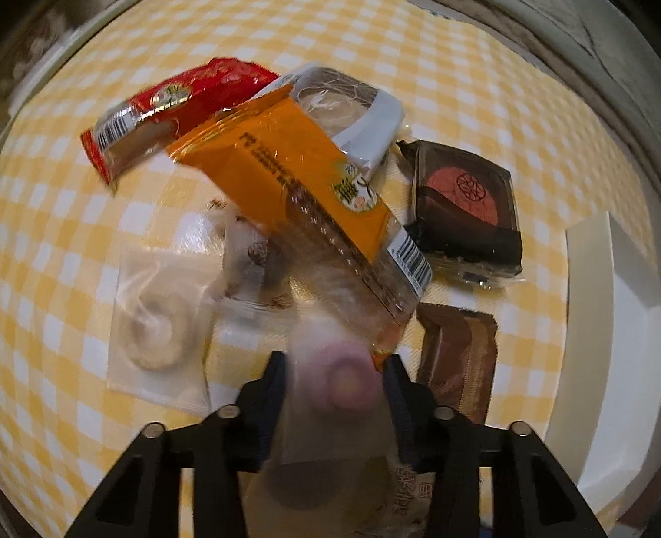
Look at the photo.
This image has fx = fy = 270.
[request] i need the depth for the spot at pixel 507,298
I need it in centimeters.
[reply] ~15.6 cm.
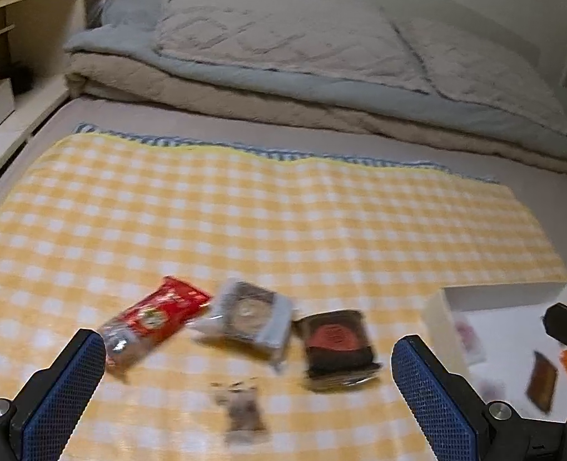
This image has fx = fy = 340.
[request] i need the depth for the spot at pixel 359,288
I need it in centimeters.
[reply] ~42.7 cm.
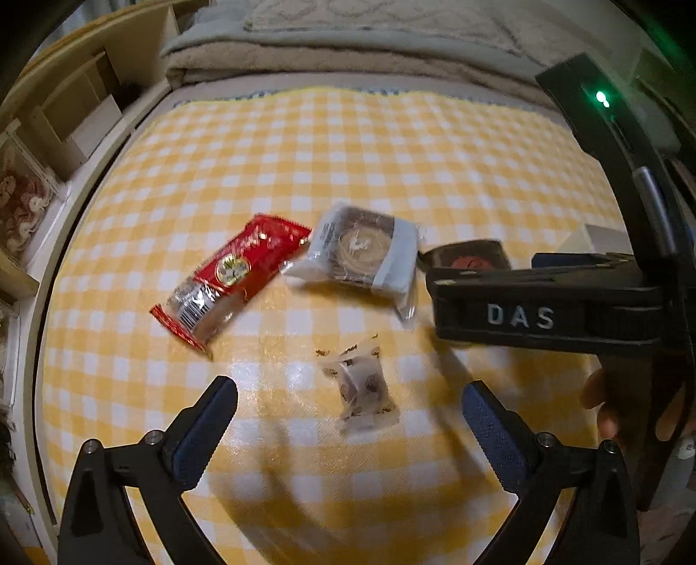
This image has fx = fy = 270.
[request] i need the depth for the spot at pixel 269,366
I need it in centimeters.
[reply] ~19.1 cm.
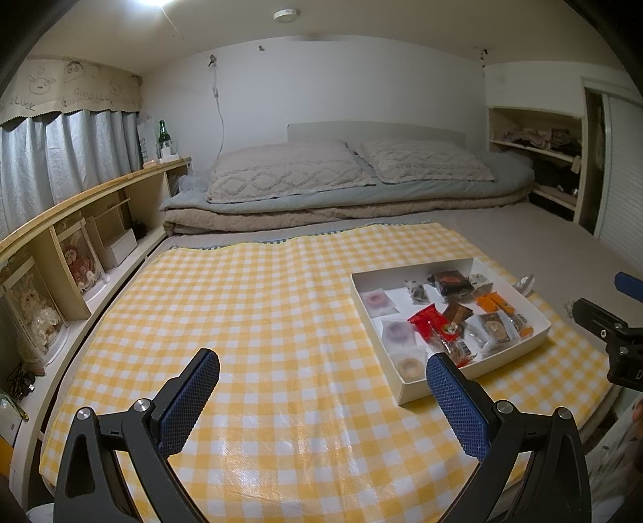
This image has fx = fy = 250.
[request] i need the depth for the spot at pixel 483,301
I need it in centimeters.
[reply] ~41.1 cm.
